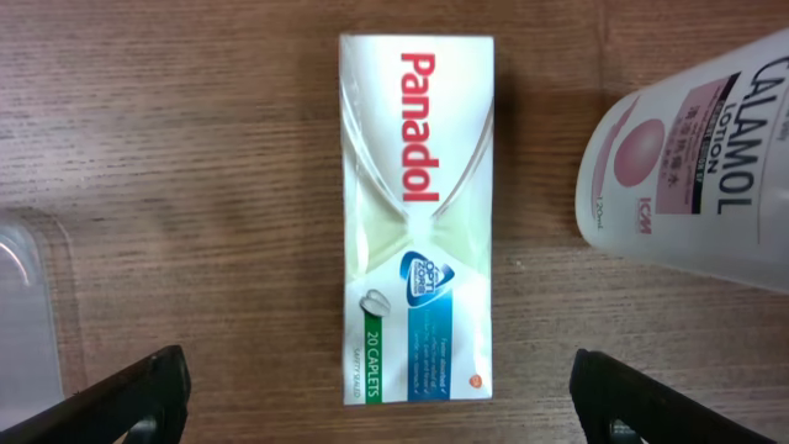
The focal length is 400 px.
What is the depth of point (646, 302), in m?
0.17
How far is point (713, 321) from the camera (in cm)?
16.7
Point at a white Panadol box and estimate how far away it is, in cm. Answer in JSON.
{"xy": [414, 79], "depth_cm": 13.0}
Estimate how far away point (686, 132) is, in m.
0.10
